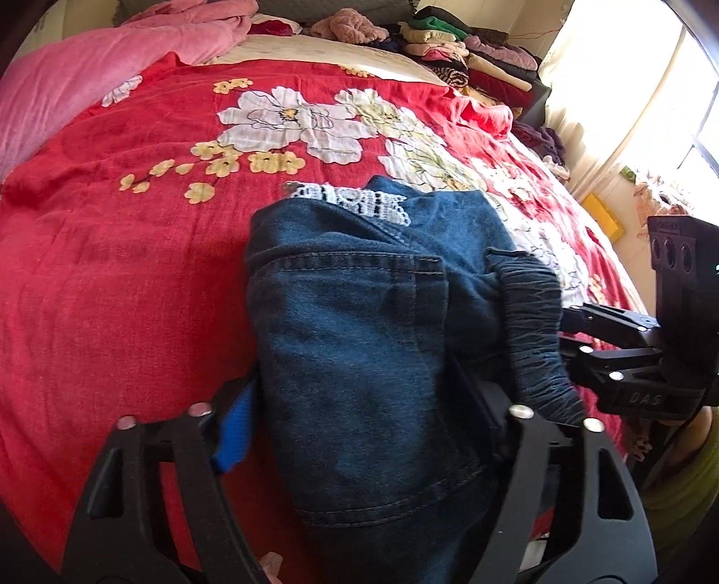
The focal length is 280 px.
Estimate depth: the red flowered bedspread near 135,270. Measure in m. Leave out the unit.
0.116

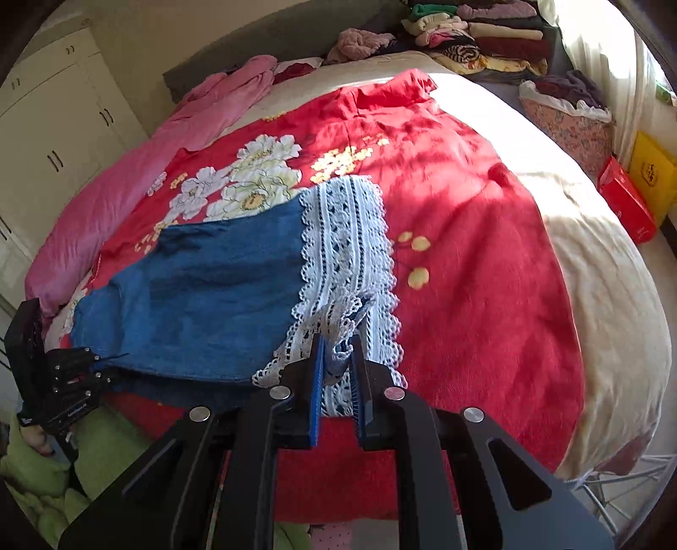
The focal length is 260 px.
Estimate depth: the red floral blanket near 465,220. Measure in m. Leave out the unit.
0.201

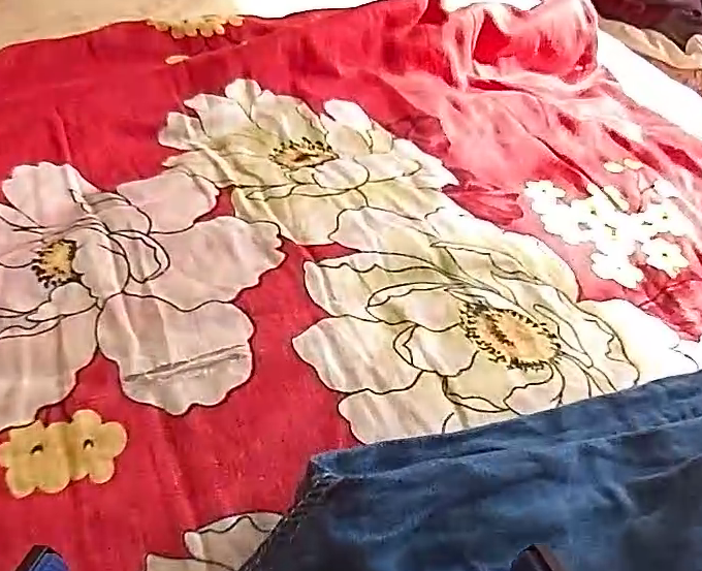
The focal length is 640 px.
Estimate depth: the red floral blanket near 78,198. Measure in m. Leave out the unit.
0.285

